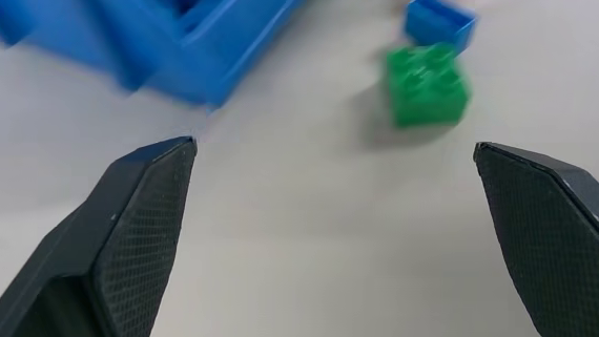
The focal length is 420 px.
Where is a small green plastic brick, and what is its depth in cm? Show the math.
Position in the image: (429, 93)
Edge pixels: (389, 90), (464, 81)
Apparent size = sqrt((464 - 389)^2 + (90 - 81)^2) = 76 px
Actual size ≈ 3.3 cm
Distance from the camera = focal length * actual size / apparent size = 420 * 3.3 / 76 = 18.2 cm
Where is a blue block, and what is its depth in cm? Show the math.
Position in the image: (434, 21)
Edge pixels: (406, 11), (469, 35)
Apparent size = sqrt((469 - 406)^2 + (35 - 11)^2) = 67 px
Actual size ≈ 3.4 cm
Distance from the camera = focal length * actual size / apparent size = 420 * 3.4 / 67 = 21.3 cm
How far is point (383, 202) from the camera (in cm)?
17.1
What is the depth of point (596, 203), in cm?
6.8
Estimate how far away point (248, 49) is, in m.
0.190
